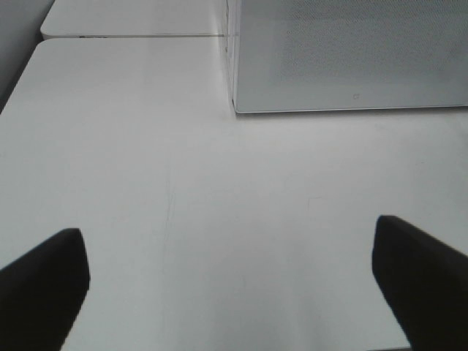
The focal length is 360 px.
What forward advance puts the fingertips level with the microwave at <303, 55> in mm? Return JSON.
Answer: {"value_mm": 386}
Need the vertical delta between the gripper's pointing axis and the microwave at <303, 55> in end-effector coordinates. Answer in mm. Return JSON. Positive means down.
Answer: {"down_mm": -32}
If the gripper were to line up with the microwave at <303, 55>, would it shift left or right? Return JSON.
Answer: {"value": "right"}
